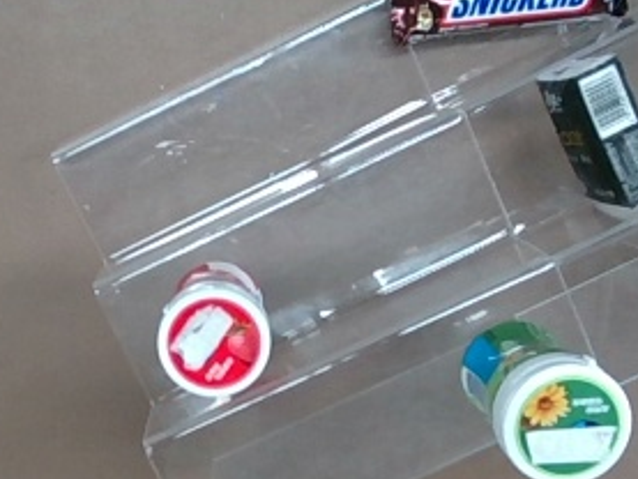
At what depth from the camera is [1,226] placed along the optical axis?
1.865 ft

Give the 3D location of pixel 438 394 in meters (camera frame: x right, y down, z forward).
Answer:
(0.071, 0.094, 0.557)

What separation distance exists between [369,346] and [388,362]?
0.075 feet

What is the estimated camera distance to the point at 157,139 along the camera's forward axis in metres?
0.564

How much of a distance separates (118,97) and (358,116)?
14.9 centimetres

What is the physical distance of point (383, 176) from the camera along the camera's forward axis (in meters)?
0.582

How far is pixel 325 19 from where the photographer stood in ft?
1.841

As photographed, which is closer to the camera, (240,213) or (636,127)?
(636,127)

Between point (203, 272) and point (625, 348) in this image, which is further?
point (625, 348)

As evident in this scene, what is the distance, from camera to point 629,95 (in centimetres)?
46.5

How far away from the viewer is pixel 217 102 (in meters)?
0.562

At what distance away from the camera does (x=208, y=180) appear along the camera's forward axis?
22.49 inches

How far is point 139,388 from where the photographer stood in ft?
1.957

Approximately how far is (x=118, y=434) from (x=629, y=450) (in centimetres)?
33.7

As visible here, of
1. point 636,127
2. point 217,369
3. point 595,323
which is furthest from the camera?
point 595,323

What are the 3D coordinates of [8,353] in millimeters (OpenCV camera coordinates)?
(-204, 75, 582)

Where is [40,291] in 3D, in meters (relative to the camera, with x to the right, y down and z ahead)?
(-0.180, 0.034, 0.577)

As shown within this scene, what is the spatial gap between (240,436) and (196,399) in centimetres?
9.2

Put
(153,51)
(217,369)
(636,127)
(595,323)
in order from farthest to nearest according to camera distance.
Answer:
1. (153,51)
2. (595,323)
3. (636,127)
4. (217,369)

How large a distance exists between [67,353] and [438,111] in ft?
0.929

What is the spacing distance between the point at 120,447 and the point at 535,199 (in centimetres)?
31.5

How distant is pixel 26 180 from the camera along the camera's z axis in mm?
565

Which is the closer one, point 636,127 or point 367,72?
point 636,127
